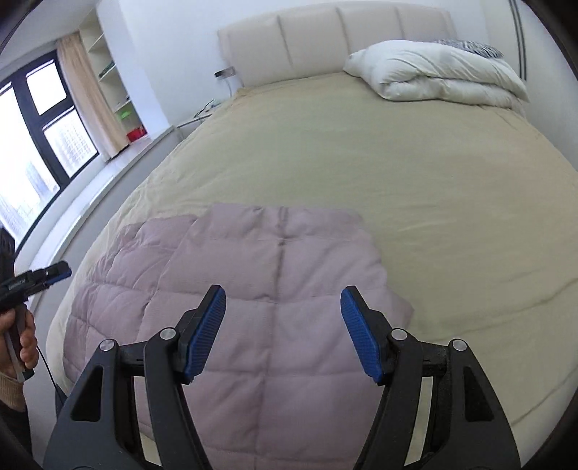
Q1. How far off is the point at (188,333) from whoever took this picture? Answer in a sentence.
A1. From where the picture was taken, the point at (188,333) is about 73 mm away.

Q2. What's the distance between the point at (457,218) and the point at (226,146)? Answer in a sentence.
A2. Between the point at (457,218) and the point at (226,146), the distance is 637 mm.

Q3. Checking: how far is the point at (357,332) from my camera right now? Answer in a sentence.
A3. From the viewpoint of this photo, the point at (357,332) is 87 mm away.

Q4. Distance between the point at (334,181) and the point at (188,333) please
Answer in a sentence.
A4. A string stretched from the point at (334,181) to the point at (188,333) would measure 371 mm.

